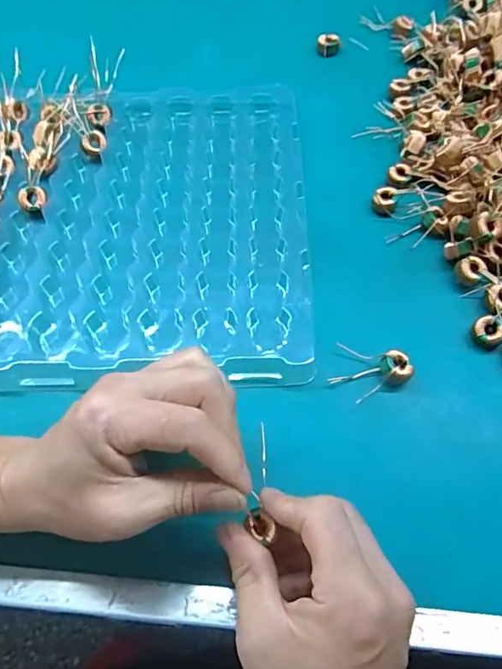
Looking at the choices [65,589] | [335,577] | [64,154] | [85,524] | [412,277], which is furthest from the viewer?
[64,154]

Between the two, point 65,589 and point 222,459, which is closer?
point 222,459

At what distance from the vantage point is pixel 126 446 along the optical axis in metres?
0.222

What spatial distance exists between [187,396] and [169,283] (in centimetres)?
16.1

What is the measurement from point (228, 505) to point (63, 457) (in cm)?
8.3

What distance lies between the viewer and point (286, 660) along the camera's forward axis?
0.661 feet

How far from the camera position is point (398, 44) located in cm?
49.6

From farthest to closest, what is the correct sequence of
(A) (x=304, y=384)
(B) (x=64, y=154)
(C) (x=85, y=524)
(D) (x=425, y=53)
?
(D) (x=425, y=53) → (B) (x=64, y=154) → (A) (x=304, y=384) → (C) (x=85, y=524)

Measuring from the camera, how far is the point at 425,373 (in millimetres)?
336

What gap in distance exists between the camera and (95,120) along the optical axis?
1.443 ft

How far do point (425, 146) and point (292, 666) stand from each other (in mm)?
380

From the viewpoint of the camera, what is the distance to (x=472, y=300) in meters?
0.359

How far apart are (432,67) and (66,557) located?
1.671ft

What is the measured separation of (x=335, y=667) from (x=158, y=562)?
0.399 feet

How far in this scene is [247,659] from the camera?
20.9 cm

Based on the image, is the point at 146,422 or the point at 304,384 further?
the point at 304,384

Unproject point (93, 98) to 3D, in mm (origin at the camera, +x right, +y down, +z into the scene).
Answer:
(-142, -211, 443)

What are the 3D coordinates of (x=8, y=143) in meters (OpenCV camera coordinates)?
(-0.208, -0.164, 0.423)

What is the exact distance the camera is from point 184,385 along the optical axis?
0.787 feet

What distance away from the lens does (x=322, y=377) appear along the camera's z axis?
32.8 centimetres

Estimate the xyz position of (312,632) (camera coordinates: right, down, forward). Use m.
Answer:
(0.026, 0.127, 0.202)

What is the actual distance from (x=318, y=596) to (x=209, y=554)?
0.092 meters

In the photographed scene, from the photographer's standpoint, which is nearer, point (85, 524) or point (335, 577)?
point (335, 577)
